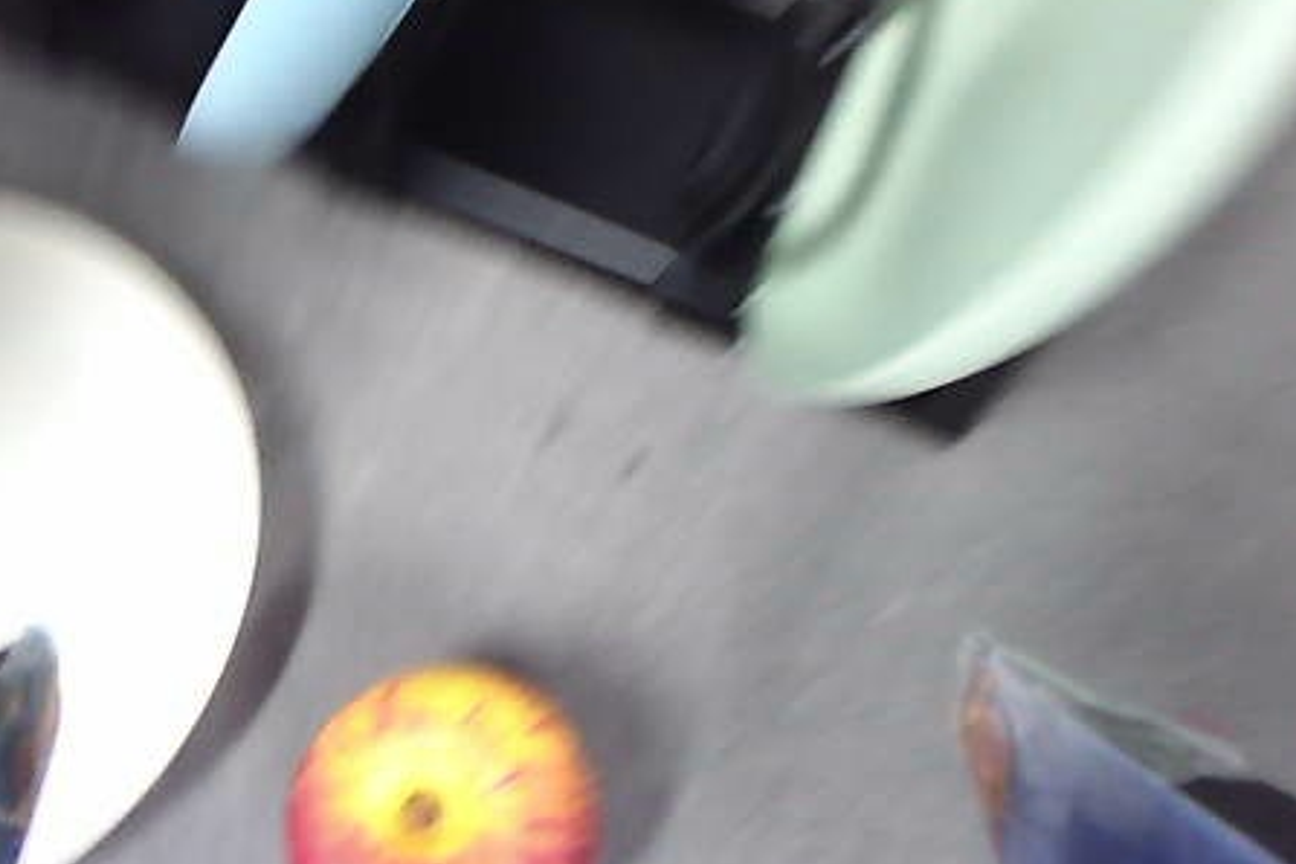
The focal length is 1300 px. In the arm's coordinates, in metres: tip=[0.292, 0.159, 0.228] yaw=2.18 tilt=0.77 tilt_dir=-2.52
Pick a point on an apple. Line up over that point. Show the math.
Apple: at (442, 824)
Spot straight below the gripper: (512, 827)
Offset right in the picture ≈ -0.014 m
Offset up in the picture ≈ 0.000 m
Picture right, in the arm's axes = (cos(yaw), sin(yaw)) = (cos(2.18), sin(2.18)) = (-0.572, 0.820)
Picture up, in the arm's axes = (-sin(yaw), cos(yaw)) = (-0.820, -0.572)
Move = offset right × picture right + offset up × picture up = -0.014 × (-0.572, 0.820) + 0.000 × (-0.820, -0.572) = (0.008, -0.011) m
Goal = tip + move = (0.292, 0.159) + (0.008, -0.011) = (0.300, 0.148) m
Distance to move = √(0.008² + (-0.011)²) = 0.014 m
Lined up before the move (within 0.02 m)? 0.014 < 0.02, so yes
